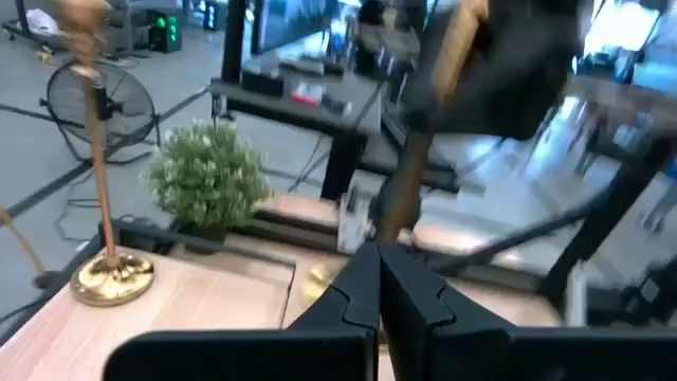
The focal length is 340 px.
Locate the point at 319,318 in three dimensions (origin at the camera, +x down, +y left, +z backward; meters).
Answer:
(0.022, 0.004, -0.061)

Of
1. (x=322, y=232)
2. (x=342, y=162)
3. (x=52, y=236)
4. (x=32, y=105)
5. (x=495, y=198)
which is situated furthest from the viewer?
(x=495, y=198)

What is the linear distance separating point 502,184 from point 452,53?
3718mm

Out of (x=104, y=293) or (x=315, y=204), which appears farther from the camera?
(x=315, y=204)

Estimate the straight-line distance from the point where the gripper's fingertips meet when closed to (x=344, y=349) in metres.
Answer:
0.075

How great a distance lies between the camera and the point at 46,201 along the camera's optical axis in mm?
1721

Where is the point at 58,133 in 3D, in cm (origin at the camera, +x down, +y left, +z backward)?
(-39.9, 187.8, -225.1)

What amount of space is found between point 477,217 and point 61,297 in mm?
2856

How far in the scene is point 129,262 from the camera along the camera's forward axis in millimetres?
331

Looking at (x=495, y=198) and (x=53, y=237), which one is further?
(x=495, y=198)

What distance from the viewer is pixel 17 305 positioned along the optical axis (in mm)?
1248

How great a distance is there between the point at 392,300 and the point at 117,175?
2.384 metres

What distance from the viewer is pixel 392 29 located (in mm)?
213

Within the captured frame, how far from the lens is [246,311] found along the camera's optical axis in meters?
0.331

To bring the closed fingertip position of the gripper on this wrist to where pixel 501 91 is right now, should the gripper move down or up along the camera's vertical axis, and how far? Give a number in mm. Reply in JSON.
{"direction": "up", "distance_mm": 66}

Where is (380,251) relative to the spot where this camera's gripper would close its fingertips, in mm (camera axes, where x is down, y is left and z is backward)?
(-3, -1, 12)

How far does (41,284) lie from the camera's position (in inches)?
41.65

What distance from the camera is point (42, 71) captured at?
2948 millimetres

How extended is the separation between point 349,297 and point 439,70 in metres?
0.124

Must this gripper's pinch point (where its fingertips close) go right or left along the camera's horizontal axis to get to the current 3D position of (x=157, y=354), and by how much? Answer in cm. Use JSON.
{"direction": "left", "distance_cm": 2.9}

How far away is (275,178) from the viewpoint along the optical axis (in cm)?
241.7

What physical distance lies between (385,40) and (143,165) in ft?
7.748

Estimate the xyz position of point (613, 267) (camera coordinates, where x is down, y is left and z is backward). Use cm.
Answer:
(56.7, -210.3, -262.1)

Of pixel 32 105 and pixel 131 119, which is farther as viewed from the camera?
pixel 32 105

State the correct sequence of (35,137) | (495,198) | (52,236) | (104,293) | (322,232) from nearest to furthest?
(104,293) < (322,232) < (52,236) < (35,137) < (495,198)

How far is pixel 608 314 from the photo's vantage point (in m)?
0.711

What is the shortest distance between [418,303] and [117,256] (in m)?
0.345
